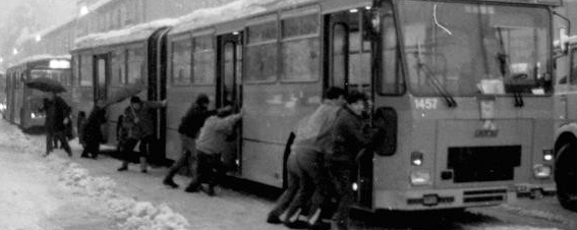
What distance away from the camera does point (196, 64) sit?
16.6 metres

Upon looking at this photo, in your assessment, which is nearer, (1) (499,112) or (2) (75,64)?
(1) (499,112)

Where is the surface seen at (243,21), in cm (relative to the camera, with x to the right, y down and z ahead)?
(-68, -142, 1412)

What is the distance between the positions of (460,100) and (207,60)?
6.68 meters

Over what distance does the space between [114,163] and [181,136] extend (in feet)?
19.7

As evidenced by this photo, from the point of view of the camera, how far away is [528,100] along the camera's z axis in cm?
1067

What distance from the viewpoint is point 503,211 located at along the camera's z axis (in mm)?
12808

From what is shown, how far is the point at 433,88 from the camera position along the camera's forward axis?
33.5ft

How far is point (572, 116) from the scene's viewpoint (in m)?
13.1

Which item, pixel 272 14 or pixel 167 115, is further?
pixel 167 115

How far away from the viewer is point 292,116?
484 inches

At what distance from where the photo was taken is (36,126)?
3443 cm

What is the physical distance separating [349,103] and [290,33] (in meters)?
2.74

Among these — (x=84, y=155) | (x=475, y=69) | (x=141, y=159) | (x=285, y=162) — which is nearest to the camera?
(x=475, y=69)

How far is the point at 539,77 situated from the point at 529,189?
1315 millimetres

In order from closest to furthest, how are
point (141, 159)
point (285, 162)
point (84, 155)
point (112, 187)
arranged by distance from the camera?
point (285, 162) → point (112, 187) → point (141, 159) → point (84, 155)

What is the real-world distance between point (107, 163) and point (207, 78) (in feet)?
19.8

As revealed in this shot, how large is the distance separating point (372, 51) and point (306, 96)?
5.72ft

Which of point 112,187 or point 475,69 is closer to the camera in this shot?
point 475,69

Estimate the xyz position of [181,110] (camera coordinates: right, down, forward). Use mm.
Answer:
(-2001, -88, 17531)

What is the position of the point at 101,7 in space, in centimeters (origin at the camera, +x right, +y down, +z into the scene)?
(-1501, -863, 7510)

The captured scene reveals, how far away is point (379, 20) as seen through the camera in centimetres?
1018

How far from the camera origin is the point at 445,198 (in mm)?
10333
